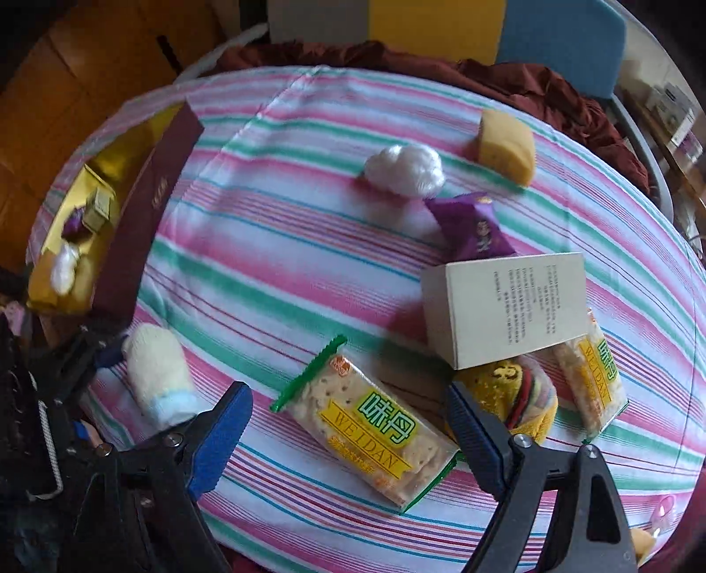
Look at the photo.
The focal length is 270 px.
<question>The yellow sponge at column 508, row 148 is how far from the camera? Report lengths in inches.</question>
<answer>About 6.7 in</answer>
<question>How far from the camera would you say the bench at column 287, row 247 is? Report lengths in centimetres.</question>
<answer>About 19.0 cm</answer>
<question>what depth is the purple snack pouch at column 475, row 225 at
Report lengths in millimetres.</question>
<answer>About 154 mm</answer>
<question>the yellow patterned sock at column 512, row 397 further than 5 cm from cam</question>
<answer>Yep</answer>
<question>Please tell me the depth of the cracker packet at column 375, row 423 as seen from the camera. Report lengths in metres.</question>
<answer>About 0.134 m</answer>
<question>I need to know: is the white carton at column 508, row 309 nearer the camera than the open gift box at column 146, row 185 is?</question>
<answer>Yep</answer>
